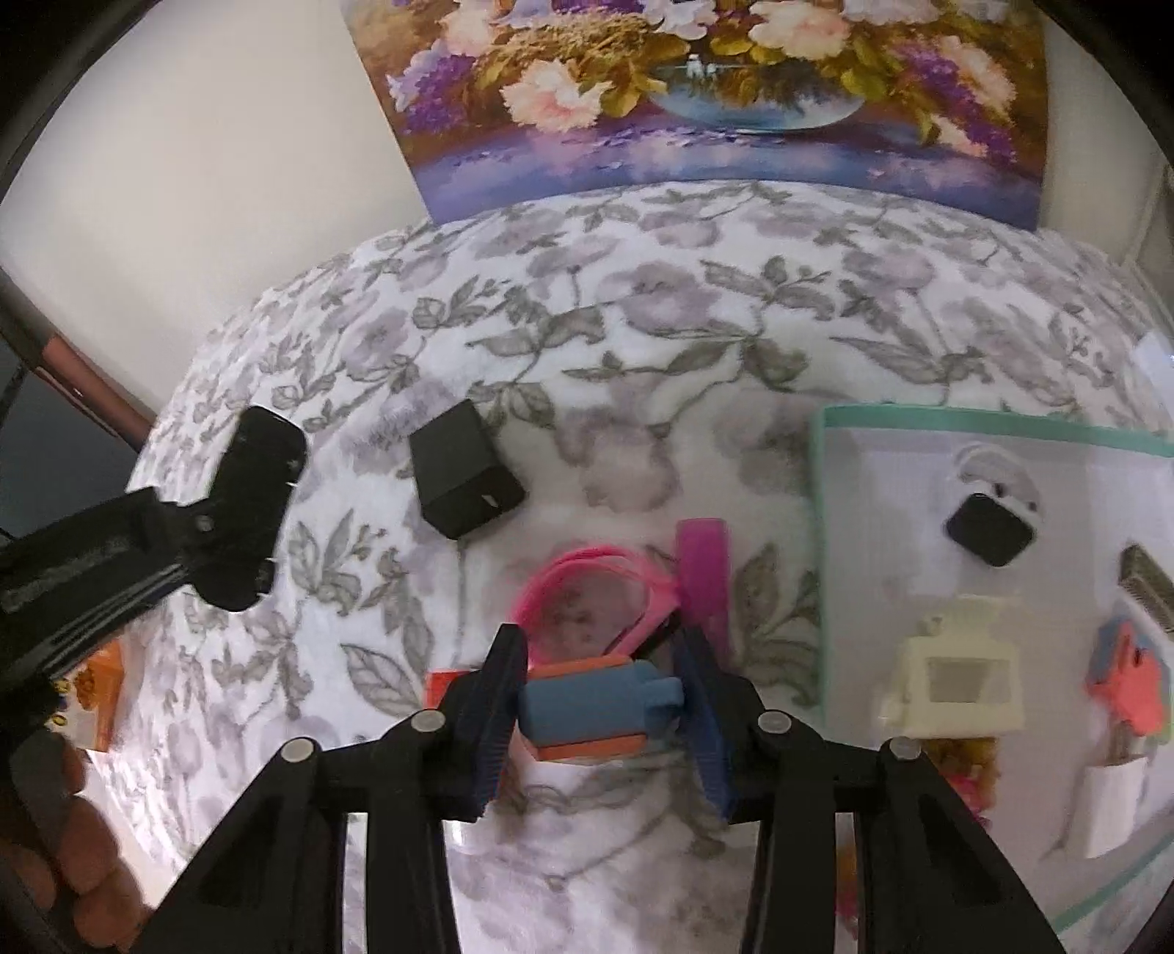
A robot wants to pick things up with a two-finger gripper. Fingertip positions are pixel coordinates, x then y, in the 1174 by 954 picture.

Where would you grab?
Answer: [[406, 500], [532, 429]]

